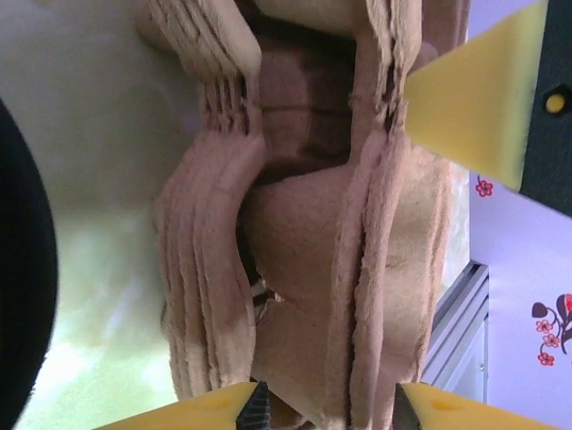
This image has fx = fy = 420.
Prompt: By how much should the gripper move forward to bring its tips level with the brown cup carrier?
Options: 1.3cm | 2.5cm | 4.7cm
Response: 2.5cm

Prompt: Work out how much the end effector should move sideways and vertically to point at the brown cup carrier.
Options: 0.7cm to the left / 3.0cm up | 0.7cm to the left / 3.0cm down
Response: 0.7cm to the left / 3.0cm up

